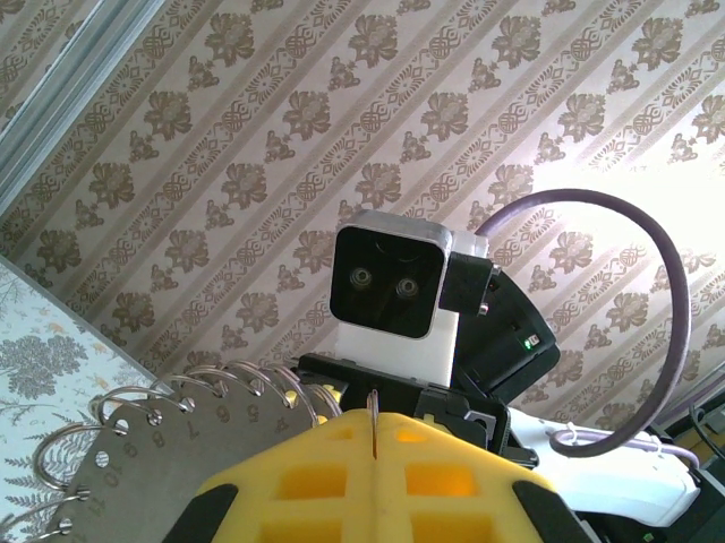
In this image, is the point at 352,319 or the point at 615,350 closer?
the point at 352,319

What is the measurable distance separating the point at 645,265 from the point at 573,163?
0.201 m

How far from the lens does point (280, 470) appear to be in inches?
2.72

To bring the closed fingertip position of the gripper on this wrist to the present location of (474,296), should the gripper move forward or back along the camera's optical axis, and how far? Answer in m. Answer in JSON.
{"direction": "forward", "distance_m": 0.074}

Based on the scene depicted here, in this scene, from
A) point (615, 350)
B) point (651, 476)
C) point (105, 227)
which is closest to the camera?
point (651, 476)

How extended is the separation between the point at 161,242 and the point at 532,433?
1.873 feet

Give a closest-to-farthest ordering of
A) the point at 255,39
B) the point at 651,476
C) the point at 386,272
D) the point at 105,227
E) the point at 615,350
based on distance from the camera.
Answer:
1. the point at 386,272
2. the point at 651,476
3. the point at 255,39
4. the point at 105,227
5. the point at 615,350

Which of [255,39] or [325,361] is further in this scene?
[255,39]

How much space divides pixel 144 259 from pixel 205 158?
18.2 centimetres

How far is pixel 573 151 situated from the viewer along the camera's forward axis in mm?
633

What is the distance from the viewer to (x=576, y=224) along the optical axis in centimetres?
66.1

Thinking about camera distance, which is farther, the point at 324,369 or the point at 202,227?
the point at 202,227

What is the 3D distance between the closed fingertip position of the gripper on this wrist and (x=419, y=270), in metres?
0.080

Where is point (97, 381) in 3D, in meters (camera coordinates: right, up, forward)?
(-0.344, -0.141, 0.561)

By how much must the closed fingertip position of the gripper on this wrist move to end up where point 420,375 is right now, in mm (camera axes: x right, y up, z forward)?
(22, -10, 96)

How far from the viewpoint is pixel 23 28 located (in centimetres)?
49.1

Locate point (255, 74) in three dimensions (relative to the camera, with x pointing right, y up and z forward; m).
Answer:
(-0.152, 0.272, 0.603)

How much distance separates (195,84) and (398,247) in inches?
22.28

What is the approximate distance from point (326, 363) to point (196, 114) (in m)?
0.553

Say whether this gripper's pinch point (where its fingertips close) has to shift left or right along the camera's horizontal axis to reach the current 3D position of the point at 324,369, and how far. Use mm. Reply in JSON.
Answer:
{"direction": "left", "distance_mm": 19}

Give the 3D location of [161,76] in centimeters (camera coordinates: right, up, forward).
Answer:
(-28.2, 27.0, 60.2)

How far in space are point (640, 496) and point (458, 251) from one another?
31.5 cm

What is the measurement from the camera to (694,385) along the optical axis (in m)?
0.731

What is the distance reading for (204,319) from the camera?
69.1 centimetres

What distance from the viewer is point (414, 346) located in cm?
18.7

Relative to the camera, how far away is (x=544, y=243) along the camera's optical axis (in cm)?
66.8

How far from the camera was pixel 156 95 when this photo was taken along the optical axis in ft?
1.995
